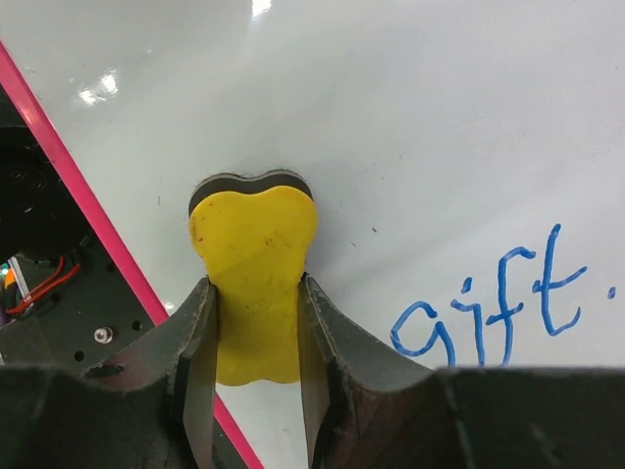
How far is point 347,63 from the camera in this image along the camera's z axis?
0.134m

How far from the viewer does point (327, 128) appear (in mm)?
139

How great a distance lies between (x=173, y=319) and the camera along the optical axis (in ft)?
0.328

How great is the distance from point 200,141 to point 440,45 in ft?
0.251

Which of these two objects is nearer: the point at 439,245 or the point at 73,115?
the point at 73,115

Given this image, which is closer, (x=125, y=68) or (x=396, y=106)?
(x=125, y=68)

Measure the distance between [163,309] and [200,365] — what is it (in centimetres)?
7.6

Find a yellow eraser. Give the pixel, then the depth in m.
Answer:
(253,247), 0.130 m

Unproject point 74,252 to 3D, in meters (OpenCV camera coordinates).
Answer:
(-0.145, 0.011, 0.255)

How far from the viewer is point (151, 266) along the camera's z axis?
143 mm

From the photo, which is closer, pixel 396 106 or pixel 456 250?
pixel 396 106

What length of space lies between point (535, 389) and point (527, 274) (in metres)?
0.159

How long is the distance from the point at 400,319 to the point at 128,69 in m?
0.128

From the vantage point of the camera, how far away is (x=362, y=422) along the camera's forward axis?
51 millimetres

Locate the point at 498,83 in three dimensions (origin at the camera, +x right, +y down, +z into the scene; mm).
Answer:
(55, -46, 140)

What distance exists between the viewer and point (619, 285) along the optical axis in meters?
0.194

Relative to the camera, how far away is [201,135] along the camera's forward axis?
0.131m

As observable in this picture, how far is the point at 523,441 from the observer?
0.107 ft
